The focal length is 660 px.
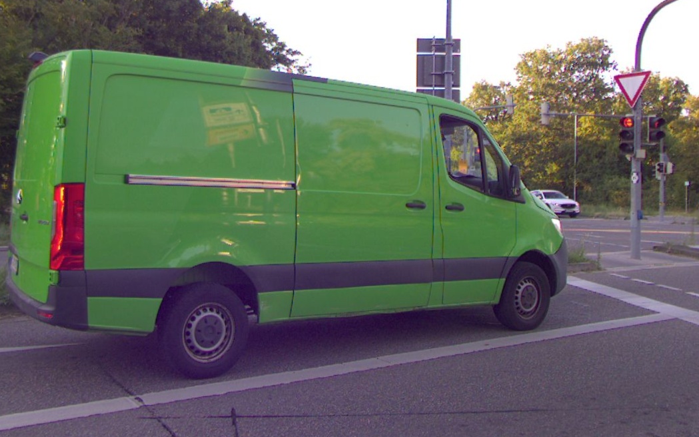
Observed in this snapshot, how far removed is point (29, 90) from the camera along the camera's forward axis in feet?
15.1

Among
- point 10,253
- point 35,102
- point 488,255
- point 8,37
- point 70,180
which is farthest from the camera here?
point 8,37

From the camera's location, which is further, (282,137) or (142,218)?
(282,137)

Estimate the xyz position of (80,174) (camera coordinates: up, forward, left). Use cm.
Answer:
(28, 429, 183)

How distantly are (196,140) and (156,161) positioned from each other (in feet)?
1.17

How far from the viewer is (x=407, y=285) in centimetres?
613

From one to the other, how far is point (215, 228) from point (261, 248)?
44cm

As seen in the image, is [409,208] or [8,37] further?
[8,37]

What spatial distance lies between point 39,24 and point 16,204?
2770cm

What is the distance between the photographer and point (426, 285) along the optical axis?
20.6 ft

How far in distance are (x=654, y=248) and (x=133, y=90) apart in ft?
49.7

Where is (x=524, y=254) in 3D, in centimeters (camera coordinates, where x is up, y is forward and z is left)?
(-38, 756, -191)

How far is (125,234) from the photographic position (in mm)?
4470

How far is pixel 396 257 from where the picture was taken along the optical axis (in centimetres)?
599

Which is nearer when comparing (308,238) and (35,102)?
(35,102)

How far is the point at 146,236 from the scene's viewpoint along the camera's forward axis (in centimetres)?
453

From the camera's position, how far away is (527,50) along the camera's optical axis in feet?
267

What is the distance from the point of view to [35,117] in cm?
448

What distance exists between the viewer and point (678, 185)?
64564mm

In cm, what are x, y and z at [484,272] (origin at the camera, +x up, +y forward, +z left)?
(-50, 666, -130)

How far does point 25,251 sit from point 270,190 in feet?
6.18

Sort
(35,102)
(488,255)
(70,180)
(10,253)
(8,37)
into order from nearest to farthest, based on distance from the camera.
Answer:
(70,180) < (35,102) < (10,253) < (488,255) < (8,37)

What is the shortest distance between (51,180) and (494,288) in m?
4.47
